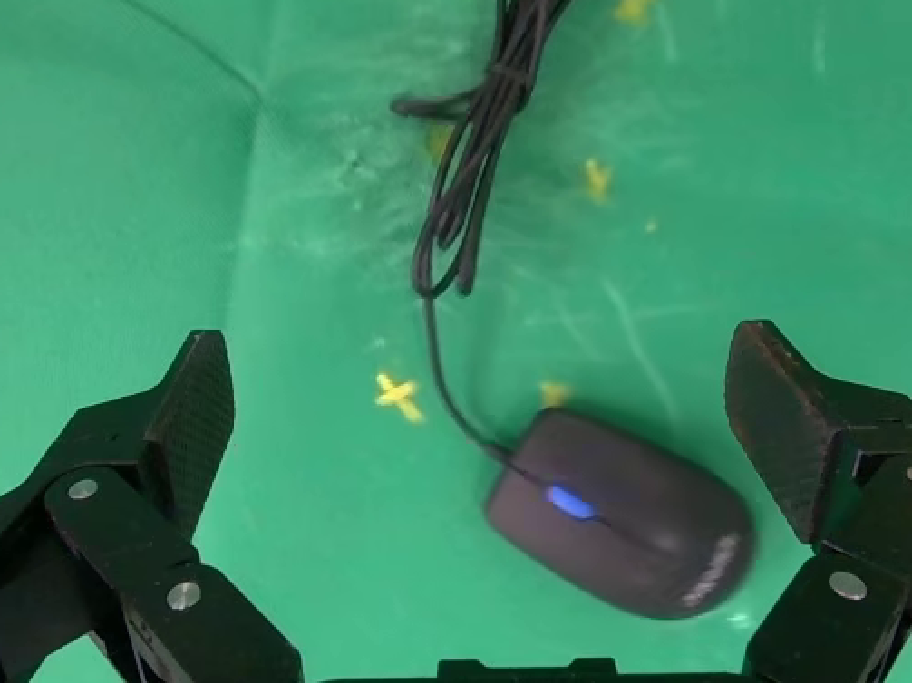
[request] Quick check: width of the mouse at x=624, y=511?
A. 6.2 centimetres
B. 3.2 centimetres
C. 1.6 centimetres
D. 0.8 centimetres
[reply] A. 6.2 centimetres
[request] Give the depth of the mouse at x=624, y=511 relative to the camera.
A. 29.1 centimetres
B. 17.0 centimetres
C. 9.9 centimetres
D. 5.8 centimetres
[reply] A. 29.1 centimetres
